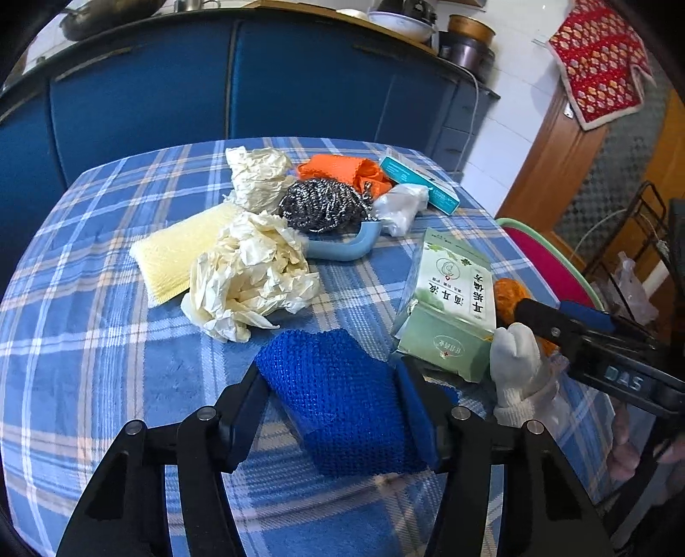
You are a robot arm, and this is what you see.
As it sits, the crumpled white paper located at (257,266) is 0.05 meters tall.
